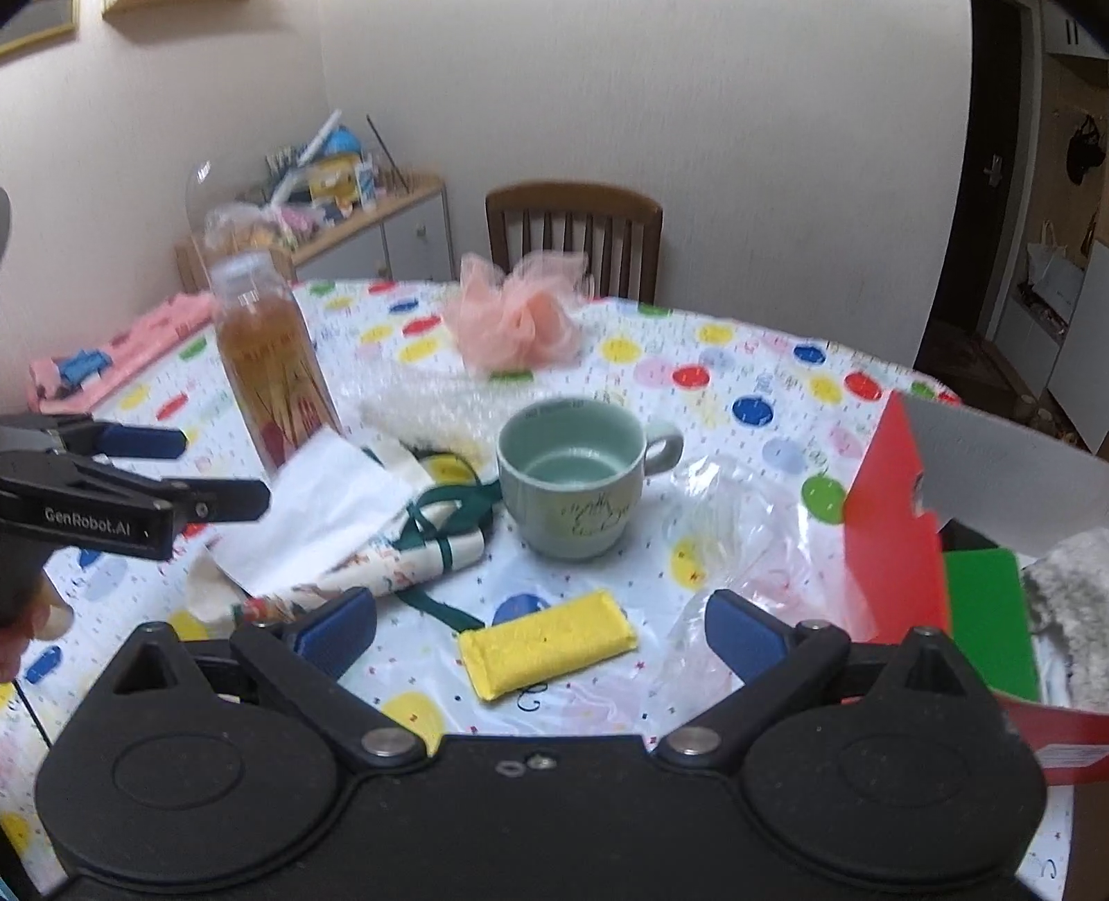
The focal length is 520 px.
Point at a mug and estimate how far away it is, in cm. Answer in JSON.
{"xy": [575, 461], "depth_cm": 34.4}
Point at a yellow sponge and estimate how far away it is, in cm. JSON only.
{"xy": [587, 630], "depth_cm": 26.8}
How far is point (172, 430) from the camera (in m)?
0.239
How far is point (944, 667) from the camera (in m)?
0.066
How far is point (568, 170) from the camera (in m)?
1.074
